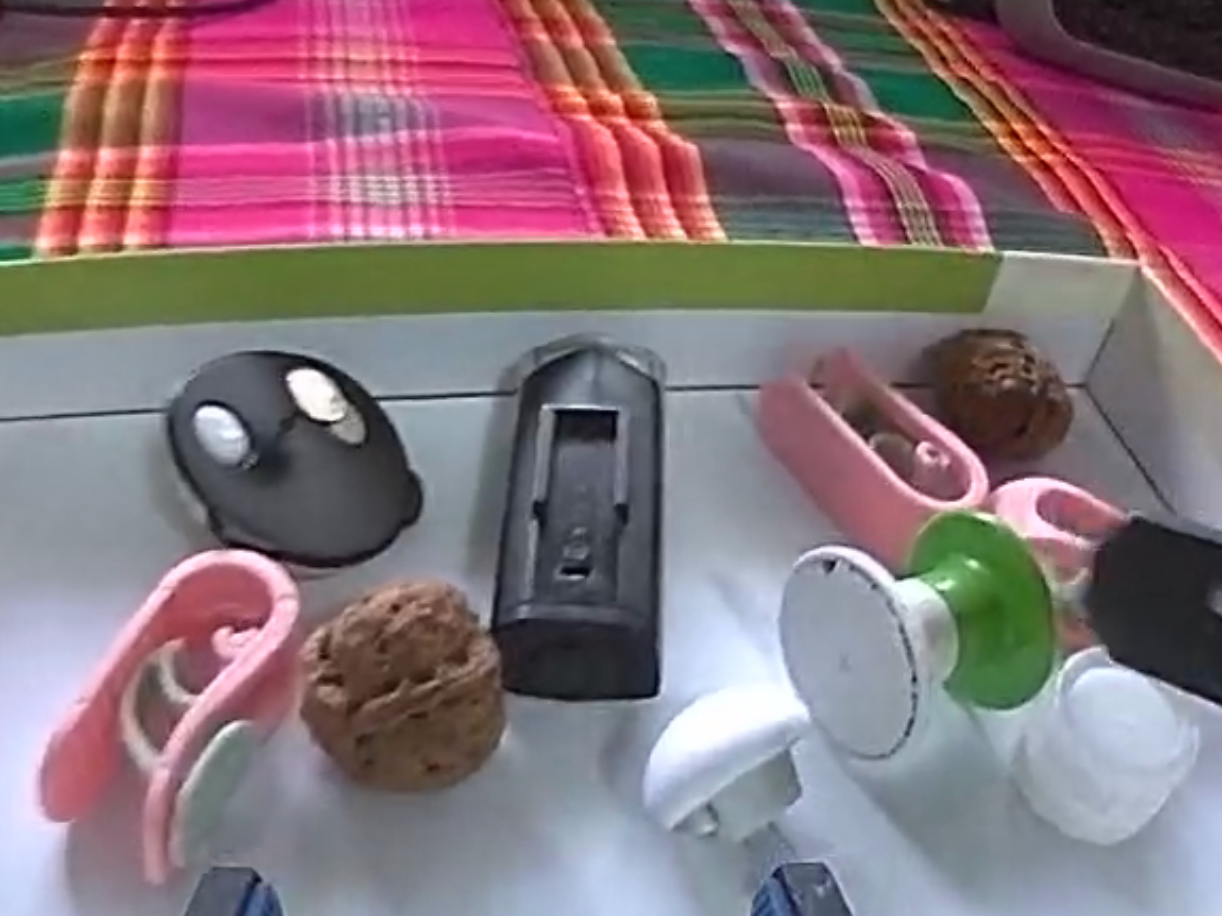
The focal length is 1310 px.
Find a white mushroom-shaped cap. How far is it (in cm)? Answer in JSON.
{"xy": [719, 764], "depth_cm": 17.1}
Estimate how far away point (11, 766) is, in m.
0.18
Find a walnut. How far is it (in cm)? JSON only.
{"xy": [402, 691], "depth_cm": 16.8}
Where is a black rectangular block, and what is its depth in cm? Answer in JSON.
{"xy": [576, 528], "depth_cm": 19.9}
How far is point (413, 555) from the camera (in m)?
0.22
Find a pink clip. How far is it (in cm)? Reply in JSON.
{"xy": [177, 698], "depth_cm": 17.7}
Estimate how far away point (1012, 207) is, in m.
0.33
